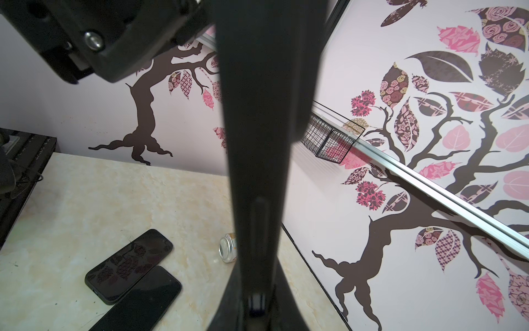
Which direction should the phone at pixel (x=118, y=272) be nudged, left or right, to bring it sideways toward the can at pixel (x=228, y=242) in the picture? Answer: right
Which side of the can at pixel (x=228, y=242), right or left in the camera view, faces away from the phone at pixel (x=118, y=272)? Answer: right
